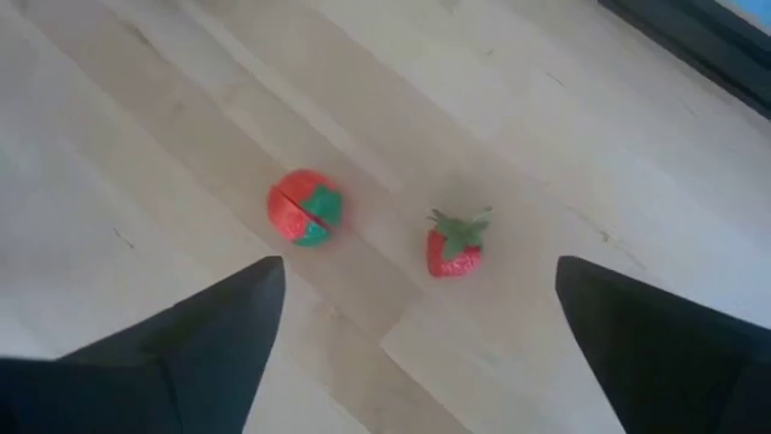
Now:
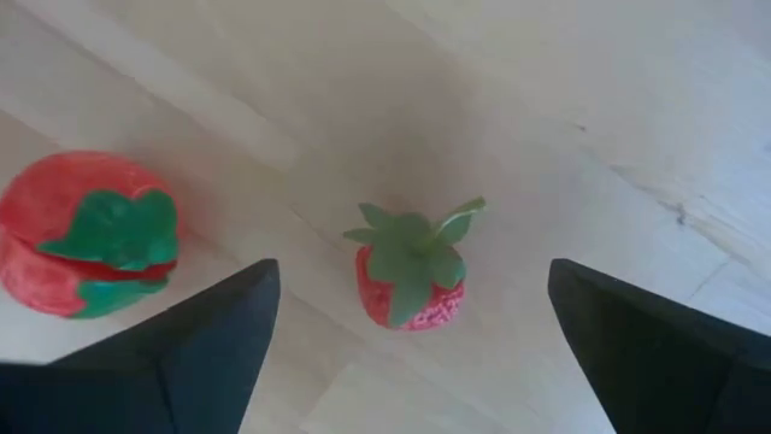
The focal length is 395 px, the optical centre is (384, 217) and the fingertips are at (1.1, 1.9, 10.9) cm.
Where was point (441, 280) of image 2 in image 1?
[470, 242]
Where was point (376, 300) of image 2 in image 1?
[436, 253]
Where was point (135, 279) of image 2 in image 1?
[325, 228]
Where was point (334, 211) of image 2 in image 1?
[414, 215]
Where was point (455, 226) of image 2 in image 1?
[479, 220]
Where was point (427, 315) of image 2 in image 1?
[460, 262]
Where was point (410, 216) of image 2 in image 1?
[456, 220]
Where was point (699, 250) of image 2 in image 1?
[617, 257]
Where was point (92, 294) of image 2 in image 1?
[310, 230]
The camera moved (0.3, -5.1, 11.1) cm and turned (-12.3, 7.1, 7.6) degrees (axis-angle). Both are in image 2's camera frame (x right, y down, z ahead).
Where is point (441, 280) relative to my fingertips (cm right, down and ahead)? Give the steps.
Same point in image 1: (470, 242)
Lens distortion: small
Corrected for the turn = (470, 242) rotated by (12.3, -7.1, -7.6) degrees = (417, 149)
Parallax in y = 149 − 280 = -131 px
Pixels from centre = 149 − 217 = -68 px
Depth = (focal length × move down − pixels from centre × move ahead) / parallax = (395 × (-5.1) − (-68) × 11.1) / (-131) = (-2014.5 − (-754.8)) / (-131) = -1259.7 / (-131) = 9.6 cm
Right of the camera = (x − centre x) × depth / focal length = (441 − 384) × 9.6 / 395 = 1.4 cm
Down from the camera = (y − centre y) × depth / focal length = (280 − 217) × 9.6 / 395 = 1.5 cm
Offset = (right, down, depth) − fingertips = (1.4, 1.5, 9.6) − (1.1, 1.9, 10.9) = (0.3, -0.4, -1.3) cm
Between the fingers? yes
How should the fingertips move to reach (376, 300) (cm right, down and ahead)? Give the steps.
Same point in image 1: (436, 253)
Lens distortion: small
Corrected for the turn = (436, 253) rotated by (12.3, -7.1, -7.6) degrees = (385, 164)
Parallax in y = 164 − 300 = -136 px
Pixels from centre = 164 − 217 = -53 px
Depth = (focal length × move down − pixels from centre × move ahead) / parallax = (395 × (-5.1) − (-53) × 11.1) / (-136) = (-2014.5 − (-588.3)) / (-136) = -1426.2 / (-136) = 10.5 cm
Right of the camera = (x − centre x) × depth / focal length = (376 − 384) × 10.5 / 395 = -0.2 cm
Down from the camera = (y − centre y) × depth / focal length = (300 − 217) × 10.5 / 395 = 2.2 cm
Offset = (right, down, depth) − fingertips = (-0.2, 2.2, 10.5) − (1.1, 1.9, 10.9) = (-1.3, 0.3, -0.4) cm
Between the fingers? yes
